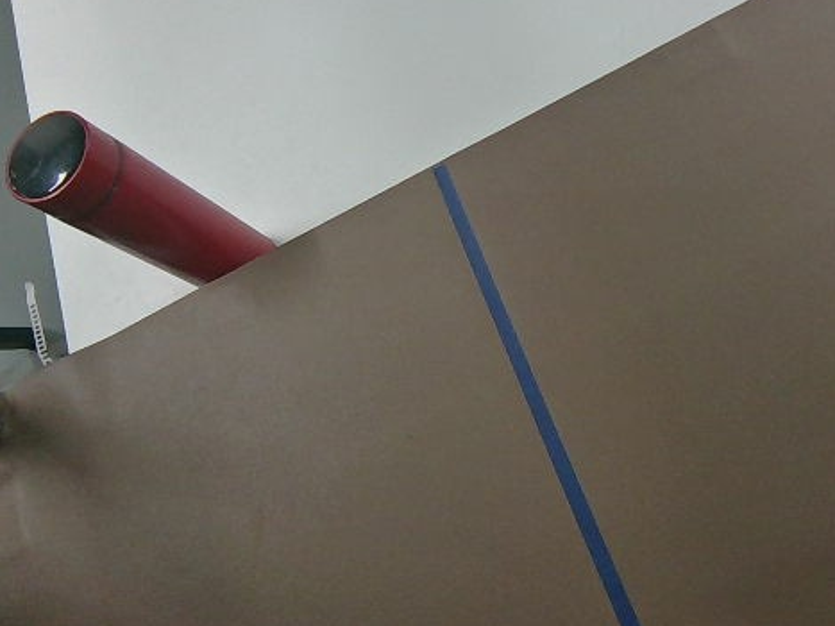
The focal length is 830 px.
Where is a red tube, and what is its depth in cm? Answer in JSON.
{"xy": [127, 208], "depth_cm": 54.5}
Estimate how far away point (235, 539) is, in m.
0.528
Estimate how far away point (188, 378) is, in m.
0.578
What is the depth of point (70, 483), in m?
0.576
